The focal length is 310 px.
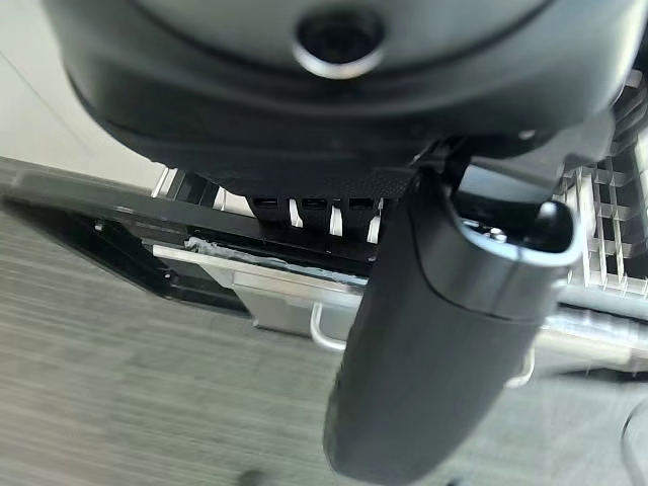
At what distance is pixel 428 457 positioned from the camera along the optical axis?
0.074m

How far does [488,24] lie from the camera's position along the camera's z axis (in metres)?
0.036

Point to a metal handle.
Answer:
(317,326)

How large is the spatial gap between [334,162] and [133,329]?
793mm

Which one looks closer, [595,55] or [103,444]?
[595,55]

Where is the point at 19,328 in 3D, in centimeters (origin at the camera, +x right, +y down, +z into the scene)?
(-70.4, 15.6, 66.3)

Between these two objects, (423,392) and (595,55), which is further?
(423,392)

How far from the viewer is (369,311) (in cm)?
6.4

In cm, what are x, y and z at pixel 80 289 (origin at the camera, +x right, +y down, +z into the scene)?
(-59.2, 7.2, 69.6)

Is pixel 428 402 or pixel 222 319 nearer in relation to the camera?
pixel 428 402

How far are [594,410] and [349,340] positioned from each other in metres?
0.913

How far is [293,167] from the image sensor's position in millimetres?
61

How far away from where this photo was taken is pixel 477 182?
5.2cm

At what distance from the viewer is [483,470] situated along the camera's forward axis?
2.123 ft

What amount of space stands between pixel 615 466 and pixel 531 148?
96.7 cm

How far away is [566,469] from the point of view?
0.660 metres

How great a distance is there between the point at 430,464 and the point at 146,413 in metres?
0.753

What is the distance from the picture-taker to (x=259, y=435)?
64.0cm
